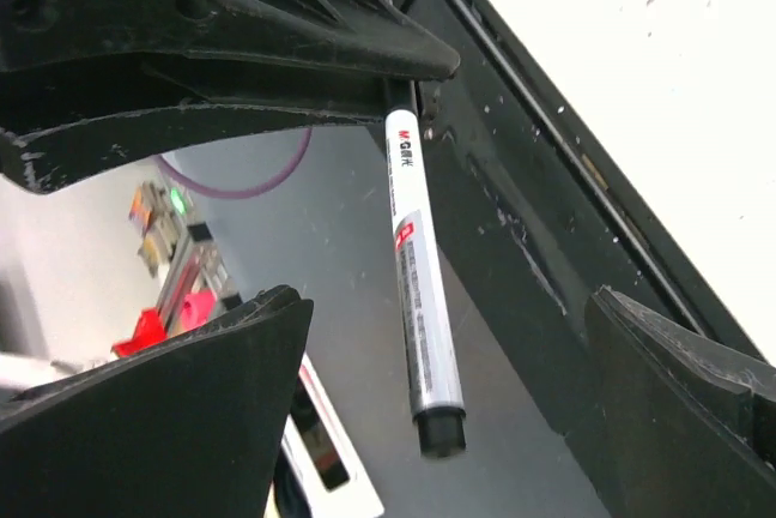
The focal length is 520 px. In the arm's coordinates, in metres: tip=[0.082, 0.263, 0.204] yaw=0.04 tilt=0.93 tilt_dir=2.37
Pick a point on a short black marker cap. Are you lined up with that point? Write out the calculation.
Short black marker cap: pixel (440, 421)
Spot straight below the gripper: (689, 198)
Offset right in the image ~ 0.035 m, after correcting for the viewing angle (in raw pixels, the point is left of the landing spot)
Offset up in the image ~ -0.007 m
Image right, in the arm's axes = (cos(yaw), sin(yaw)) = (cos(0.04), sin(0.04)) = (0.999, 0.040)
Image up, in the arm's axes = (-sin(yaw), cos(yaw)) = (-0.040, 0.999)
Move = offset right * image right + offset up * image up = 0.035 * (0.999, 0.040) + (-0.007) * (-0.040, 0.999) = (0.035, -0.006) m
Target = tip + move = (0.082, 0.263) + (0.035, -0.006) = (0.117, 0.257) m
Distance to move = sqrt(0.035**2 + (-0.006)**2) = 0.036 m
Lined up (within 0.02 m)? 0.036 >= 0.02, so no
